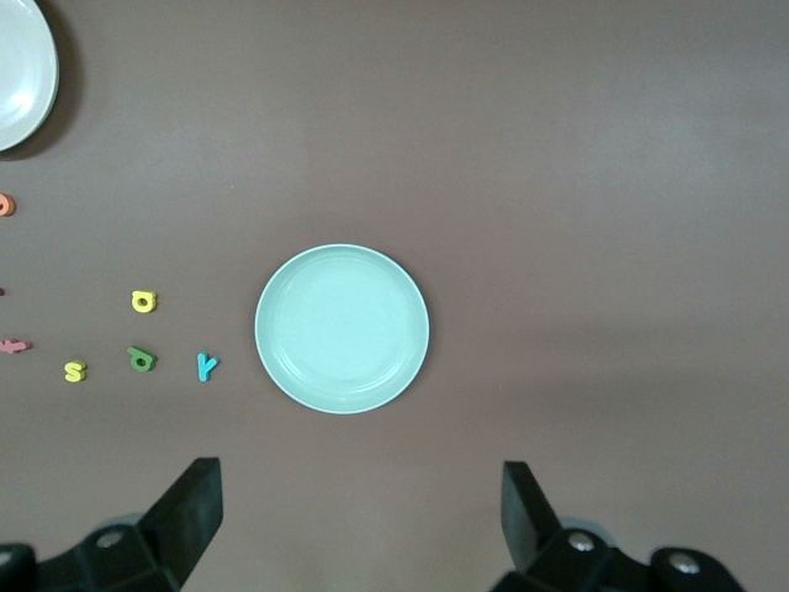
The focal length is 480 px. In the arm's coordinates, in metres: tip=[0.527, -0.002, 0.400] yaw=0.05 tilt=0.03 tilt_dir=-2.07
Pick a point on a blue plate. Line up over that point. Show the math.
Blue plate: pixel (340, 320)
Spot straight below the gripper: (389, 301)
Offset right in the image ≈ -0.058 m
Offset up in the image ≈ -0.022 m
Image right, in the arm's axes = (cos(yaw), sin(yaw)) = (cos(0.05), sin(0.05)) = (0.999, 0.050)
Image up, in the arm's axes = (-sin(yaw), cos(yaw)) = (-0.050, 0.999)
Move = offset right × image right + offset up × image up = -0.058 × (0.999, 0.050) + (-0.022) × (-0.050, 0.999) = (-0.057, -0.025) m
New position = tip + move = (0.527, -0.002) + (-0.057, -0.025) = (0.470, -0.027) m
Length of the move = √((-0.057)² + (-0.025)²) = 0.062 m
Lined up to begin with (within 0.02 m)? 0.062 ≥ 0.02, so no
